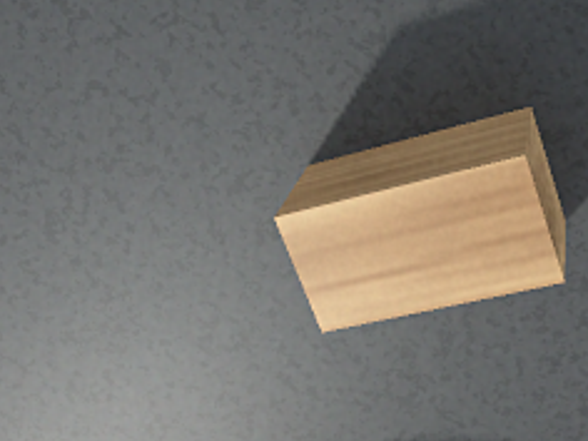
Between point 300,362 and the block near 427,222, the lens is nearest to the block near 427,222.
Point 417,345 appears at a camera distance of 22.8 cm.
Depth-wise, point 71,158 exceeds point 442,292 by 4.2 cm.
